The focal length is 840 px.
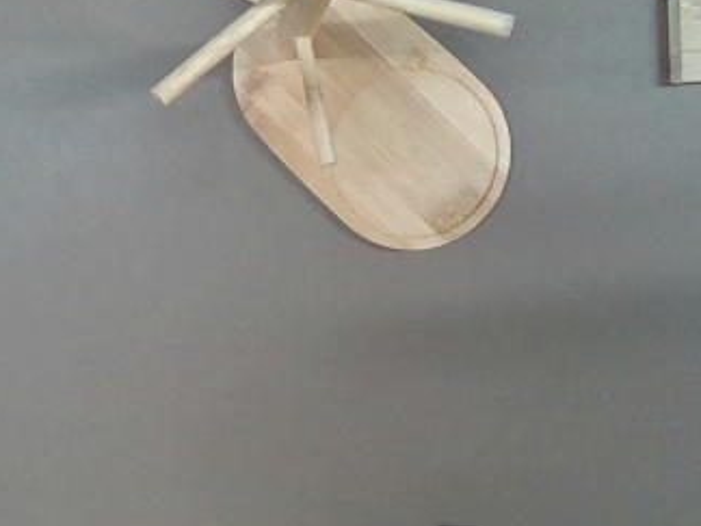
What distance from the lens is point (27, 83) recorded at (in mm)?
579

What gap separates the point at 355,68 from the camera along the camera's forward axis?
0.596m

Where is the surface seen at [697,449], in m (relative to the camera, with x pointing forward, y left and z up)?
(0.669, -0.259, -0.140)

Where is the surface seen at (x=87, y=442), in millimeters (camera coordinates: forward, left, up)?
(615, 199, -136)

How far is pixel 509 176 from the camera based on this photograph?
628mm

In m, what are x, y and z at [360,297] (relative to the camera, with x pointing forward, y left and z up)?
(0.626, -0.006, -0.025)

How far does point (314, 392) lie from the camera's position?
0.631 metres

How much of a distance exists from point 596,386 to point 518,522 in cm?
12.0

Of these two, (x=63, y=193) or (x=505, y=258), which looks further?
(x=505, y=258)

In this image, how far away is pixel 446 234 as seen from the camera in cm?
61.9

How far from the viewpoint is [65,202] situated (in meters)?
0.592

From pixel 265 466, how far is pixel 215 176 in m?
0.222

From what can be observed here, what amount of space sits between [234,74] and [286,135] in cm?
5.6

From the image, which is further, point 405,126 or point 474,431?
point 474,431

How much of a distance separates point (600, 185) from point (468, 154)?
10.2 centimetres

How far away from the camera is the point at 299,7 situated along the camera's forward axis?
39.6 cm

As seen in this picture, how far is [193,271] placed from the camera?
2.000 feet

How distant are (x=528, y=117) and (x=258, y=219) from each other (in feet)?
0.683

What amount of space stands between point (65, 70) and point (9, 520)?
343 mm

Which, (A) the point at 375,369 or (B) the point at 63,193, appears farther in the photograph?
(A) the point at 375,369

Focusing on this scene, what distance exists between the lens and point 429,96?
605 mm
